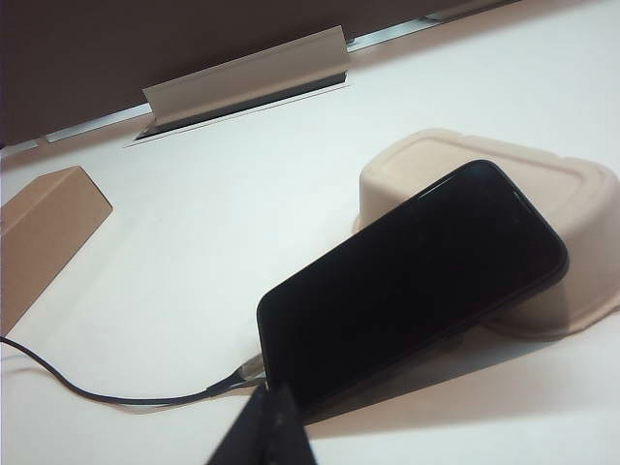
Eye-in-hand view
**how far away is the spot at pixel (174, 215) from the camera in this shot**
48.0 centimetres

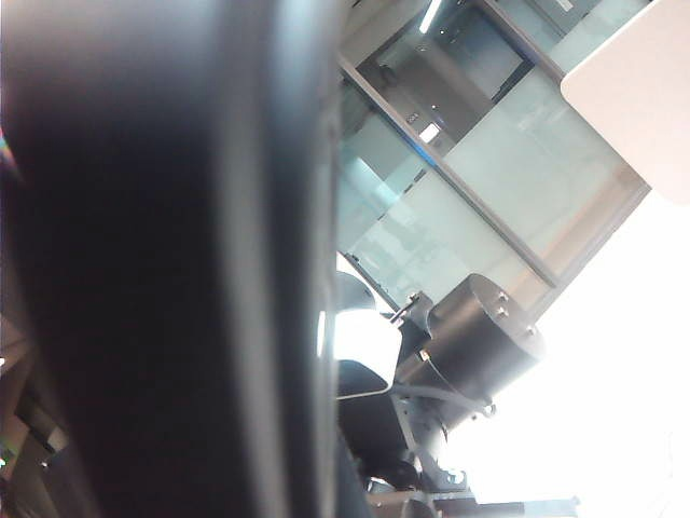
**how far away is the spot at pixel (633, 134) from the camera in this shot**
82.2 centimetres

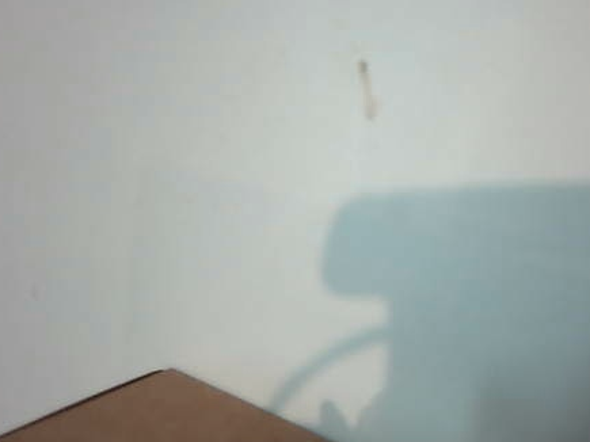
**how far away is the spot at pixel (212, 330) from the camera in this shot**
18.2 centimetres

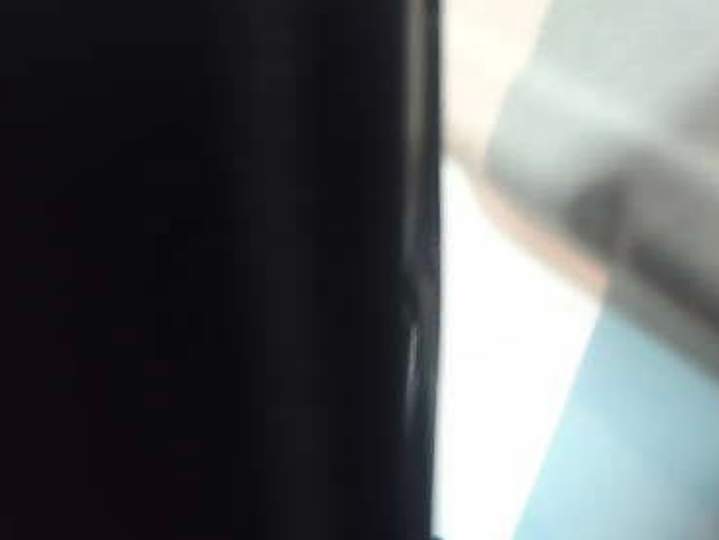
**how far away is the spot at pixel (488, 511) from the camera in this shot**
18.6 centimetres

